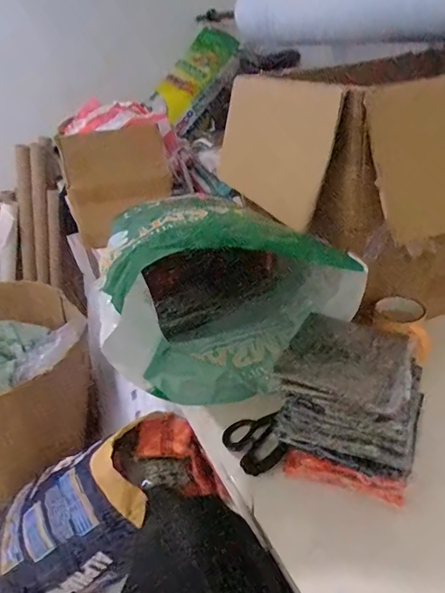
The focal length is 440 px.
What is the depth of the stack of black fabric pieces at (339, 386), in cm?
51.3
